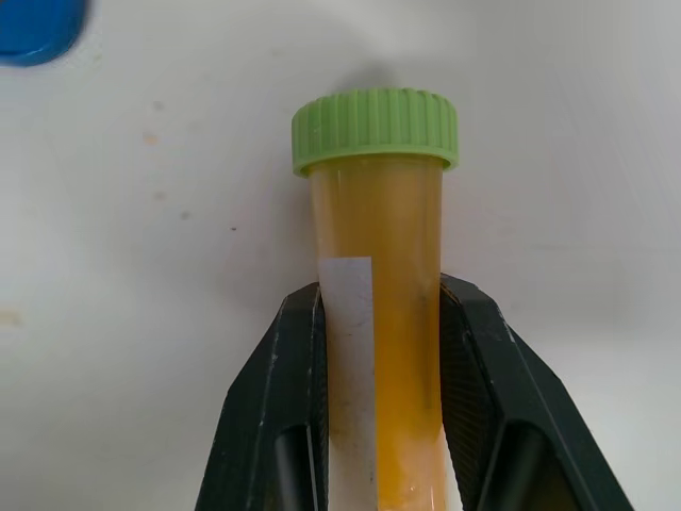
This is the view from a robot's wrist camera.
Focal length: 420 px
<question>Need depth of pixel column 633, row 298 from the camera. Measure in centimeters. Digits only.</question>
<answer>10.0</answer>
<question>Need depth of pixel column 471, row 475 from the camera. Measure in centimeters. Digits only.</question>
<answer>6.9</answer>
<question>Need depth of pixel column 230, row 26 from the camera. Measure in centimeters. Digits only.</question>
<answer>10.3</answer>
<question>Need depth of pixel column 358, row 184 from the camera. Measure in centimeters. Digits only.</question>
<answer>7.7</answer>
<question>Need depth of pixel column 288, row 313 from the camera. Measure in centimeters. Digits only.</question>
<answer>7.9</answer>
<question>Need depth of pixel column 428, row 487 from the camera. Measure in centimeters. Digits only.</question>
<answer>8.6</answer>
